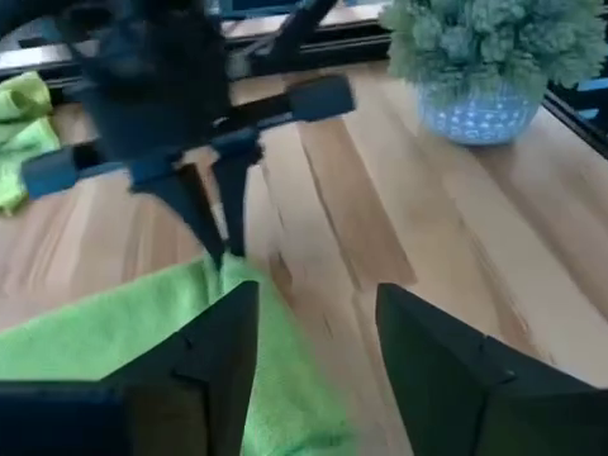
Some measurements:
Q1. Give me the range from the camera to pixel <518, 157>.
Options: 52.0 centimeters | 8.8 centimeters | 28.8 centimeters | 15.9 centimeters
A1. 28.8 centimeters

Q2. Which of these is closer to the viewer: pixel <564, 221> or pixel <127, 126>?
Options: pixel <564, 221> | pixel <127, 126>
A2. pixel <127, 126>

Q3. Determine whether pixel <0, 88> is positioned farther from the camera than pixel <321, 278>.
Options: No | Yes
A3. Yes

Q4. Could you estimate how far pixel <162, 58> is from the camera?
Options: 16.9 centimeters | 32.5 centimeters | 120.4 centimeters | 62.5 centimeters
A4. 16.9 centimeters

Q5. Give the depth of pixel <310, 65> relative to the camera.
Options: 42.7 centimeters | 22.5 centimeters | 81.3 centimeters
A5. 42.7 centimeters

